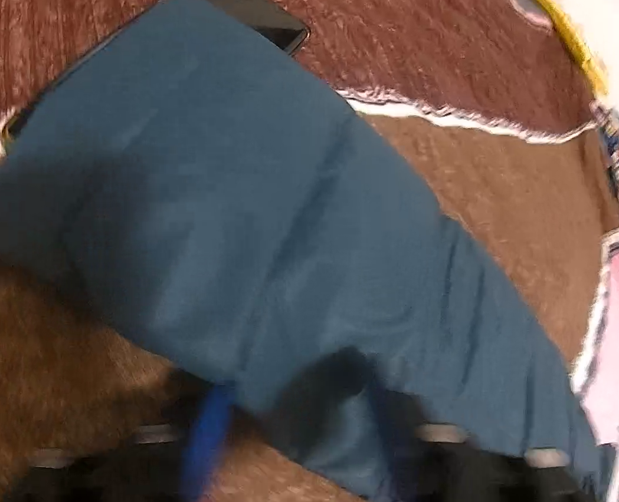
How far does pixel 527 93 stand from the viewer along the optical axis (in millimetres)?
489

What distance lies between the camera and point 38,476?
0.159 ft

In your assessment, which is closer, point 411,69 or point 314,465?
point 314,465

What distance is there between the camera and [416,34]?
0.267 meters

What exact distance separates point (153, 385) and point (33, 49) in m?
0.142

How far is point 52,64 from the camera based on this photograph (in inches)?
4.14

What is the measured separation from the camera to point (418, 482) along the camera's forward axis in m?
0.063

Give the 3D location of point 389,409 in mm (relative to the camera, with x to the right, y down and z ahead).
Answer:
(21, 41, 87)

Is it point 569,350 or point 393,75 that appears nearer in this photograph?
point 393,75

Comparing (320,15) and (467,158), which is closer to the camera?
(320,15)

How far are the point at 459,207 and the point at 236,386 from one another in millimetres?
183

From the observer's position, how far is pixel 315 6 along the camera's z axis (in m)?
0.196

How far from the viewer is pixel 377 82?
0.208 meters

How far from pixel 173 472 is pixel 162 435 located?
0.043 feet

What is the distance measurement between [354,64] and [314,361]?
0.573 feet

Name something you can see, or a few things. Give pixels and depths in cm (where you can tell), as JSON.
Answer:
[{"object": "blurred sleeve", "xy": [212, 197]}, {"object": "dark phone", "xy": [265, 15], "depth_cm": 16.9}]

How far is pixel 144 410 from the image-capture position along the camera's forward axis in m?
0.095

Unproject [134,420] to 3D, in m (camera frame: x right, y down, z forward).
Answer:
(-0.053, 0.051, 0.093)
